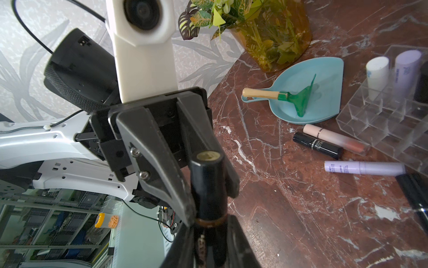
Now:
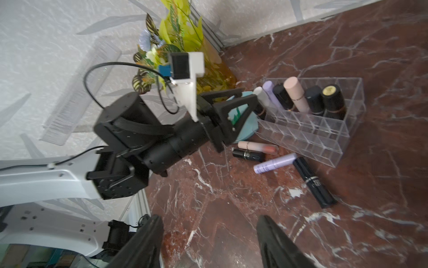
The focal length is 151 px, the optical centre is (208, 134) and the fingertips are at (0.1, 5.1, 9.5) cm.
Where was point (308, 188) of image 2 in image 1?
[413, 216]
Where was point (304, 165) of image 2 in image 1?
[420, 187]
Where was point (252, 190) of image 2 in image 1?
[313, 188]
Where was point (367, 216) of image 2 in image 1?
out of view
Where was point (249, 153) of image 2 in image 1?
[320, 143]
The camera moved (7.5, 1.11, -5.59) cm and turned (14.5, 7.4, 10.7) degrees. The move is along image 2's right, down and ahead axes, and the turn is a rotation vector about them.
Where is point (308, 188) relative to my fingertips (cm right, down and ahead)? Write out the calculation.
Same point in image 1: (413, 216)
Lens distortion: small
Without the rotation = (413, 216) rotated by (-14.5, -7.4, -10.7) degrees = (402, 214)
Disparity in x = 402 - 308 = 94 px
Pixels from centre = 402 - 208 = 194 px
Depth = (focal length · move right - pixels from centre · move ahead) / disparity = (151 · 7.5 - 194 · (-5.59)) / 94 = (1132.5 - (-1084.46)) / 94 = 2216.96 / 94 = 23.6 cm
Right of the camera ≈ 15.7 cm
Down from the camera ≈ 7.8 cm
From the fingertips = (right, down, depth) - fingertips = (15.7, 7.8, 23.6) - (0.1, 5.1, 9.5) = (15.6, 2.7, 14.1) cm
Between the fingers? no
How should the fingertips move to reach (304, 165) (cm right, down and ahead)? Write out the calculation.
Same point in image 1: (420, 187)
Lens distortion: small
Without the rotation = (420, 187) rotated by (-14.5, -7.4, -10.7) degrees = (393, 184)
Disparity in x = 393 - 304 = 89 px
Pixels from centre = 393 - 208 = 185 px
Depth = (focal length · move right - pixels from centre · move ahead) / disparity = (151 · 7.5 - 185 · (-5.59)) / 89 = (1132.5 - (-1034.15)) / 89 = 2166.65 / 89 = 24.3 cm
Right of the camera ≈ 15.4 cm
Down from the camera ≈ 4.6 cm
From the fingertips = (right, down, depth) - fingertips = (15.4, 4.6, 24.3) - (0.1, 5.1, 9.5) = (15.3, -0.5, 14.8) cm
Between the fingers? no
